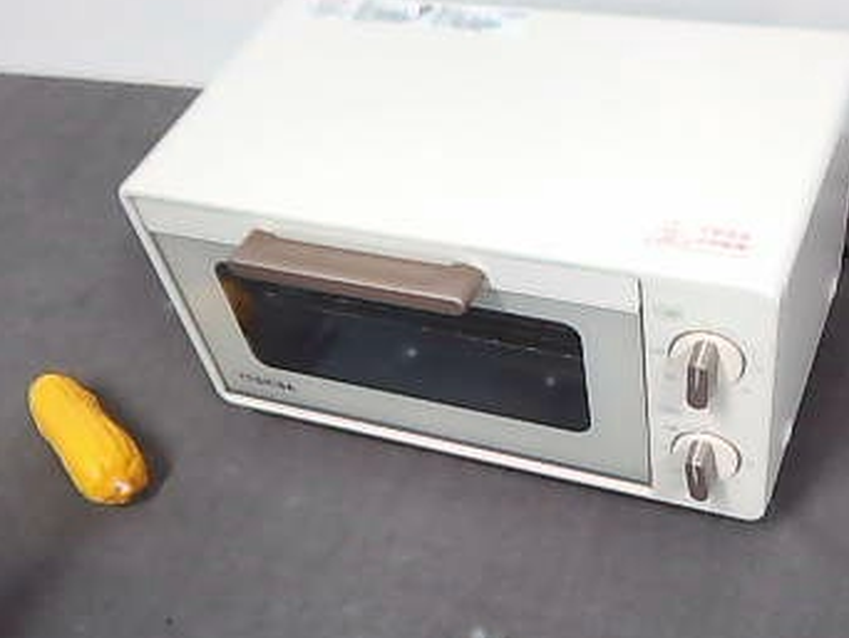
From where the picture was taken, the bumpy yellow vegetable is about 71.0 cm away.
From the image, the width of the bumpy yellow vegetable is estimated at 4.0 cm.
